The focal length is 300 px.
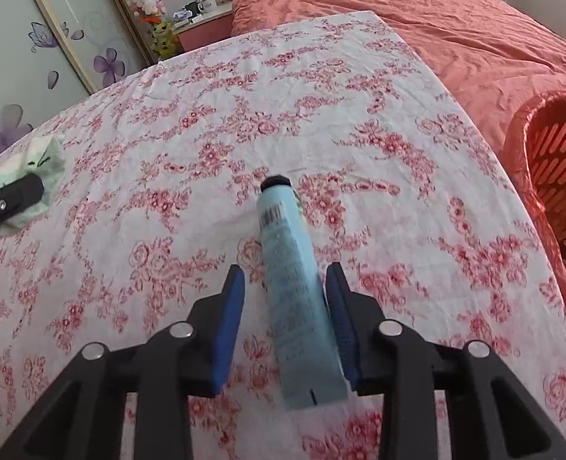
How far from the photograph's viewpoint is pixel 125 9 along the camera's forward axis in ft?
5.039

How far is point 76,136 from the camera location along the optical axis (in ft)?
1.060

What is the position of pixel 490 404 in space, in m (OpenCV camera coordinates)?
(0.048, 0.043, 0.048)

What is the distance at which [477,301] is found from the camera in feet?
0.362

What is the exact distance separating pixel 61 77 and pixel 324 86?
5.345ft

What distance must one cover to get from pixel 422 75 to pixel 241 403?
0.269 meters

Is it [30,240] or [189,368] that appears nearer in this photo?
[189,368]

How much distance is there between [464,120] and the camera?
6.85 inches

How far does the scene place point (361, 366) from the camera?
0.070 meters

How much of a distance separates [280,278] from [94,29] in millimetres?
2092

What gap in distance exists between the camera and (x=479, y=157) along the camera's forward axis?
0.154 metres

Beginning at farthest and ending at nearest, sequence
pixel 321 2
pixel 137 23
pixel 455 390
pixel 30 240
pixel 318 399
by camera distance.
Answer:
1. pixel 137 23
2. pixel 321 2
3. pixel 30 240
4. pixel 318 399
5. pixel 455 390

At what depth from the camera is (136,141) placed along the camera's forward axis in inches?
10.17

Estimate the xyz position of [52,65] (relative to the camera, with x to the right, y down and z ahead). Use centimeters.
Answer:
(-120.0, -80.1, 100.9)

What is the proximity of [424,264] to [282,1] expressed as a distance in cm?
161.6

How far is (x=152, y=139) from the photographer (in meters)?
0.252

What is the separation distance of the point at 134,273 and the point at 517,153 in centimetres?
26.9

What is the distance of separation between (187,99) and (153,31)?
2045 millimetres

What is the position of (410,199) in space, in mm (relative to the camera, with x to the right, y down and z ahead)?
(70, -16, 153)

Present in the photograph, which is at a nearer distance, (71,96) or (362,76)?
(362,76)

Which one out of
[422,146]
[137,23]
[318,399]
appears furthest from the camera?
[137,23]

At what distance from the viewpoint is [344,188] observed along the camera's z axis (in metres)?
0.168

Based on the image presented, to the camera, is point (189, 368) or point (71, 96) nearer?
point (189, 368)
